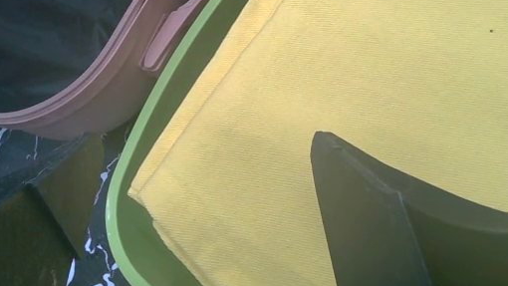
Ignoring horizontal offset, is the luggage @ column 119, row 81 down or up from the yellow cloths @ column 435, row 22 in the frame? Format: JSON
Answer:
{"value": "down"}
Pretend the robot grabs the yellow cloths @ column 435, row 22 and brings it to the luggage @ column 119, row 81. Does the gripper carry it left or right in the frame? Format: JSON
Answer:
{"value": "left"}
In the direction the gripper is pointing, would moving 8 in take the fingertips beyond the luggage @ column 119, row 81? Format: JSON
Answer:
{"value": true}
